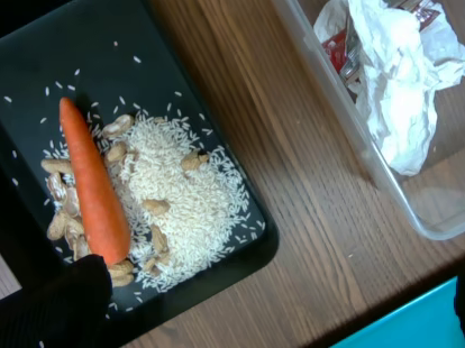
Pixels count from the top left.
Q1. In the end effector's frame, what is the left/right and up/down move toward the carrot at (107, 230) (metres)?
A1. left by 0.137 / down by 0.110

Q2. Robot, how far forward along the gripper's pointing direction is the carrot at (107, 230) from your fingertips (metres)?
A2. 0.153

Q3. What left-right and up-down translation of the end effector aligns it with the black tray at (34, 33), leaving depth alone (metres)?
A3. left by 0.203 / up by 0.027

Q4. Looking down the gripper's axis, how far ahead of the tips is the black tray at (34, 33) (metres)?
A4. 0.231

